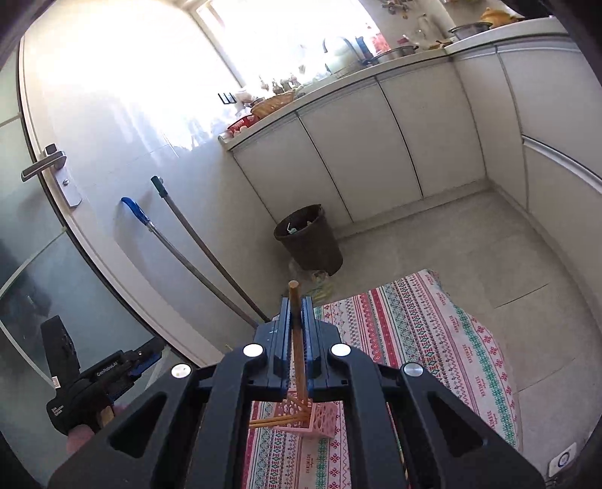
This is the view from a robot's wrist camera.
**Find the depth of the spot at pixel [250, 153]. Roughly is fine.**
109cm

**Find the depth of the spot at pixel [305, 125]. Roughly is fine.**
96cm

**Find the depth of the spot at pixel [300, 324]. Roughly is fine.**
12cm

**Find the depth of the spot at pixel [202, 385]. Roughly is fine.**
7cm

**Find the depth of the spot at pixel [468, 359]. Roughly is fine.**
29cm

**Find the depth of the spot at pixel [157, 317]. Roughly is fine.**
45cm

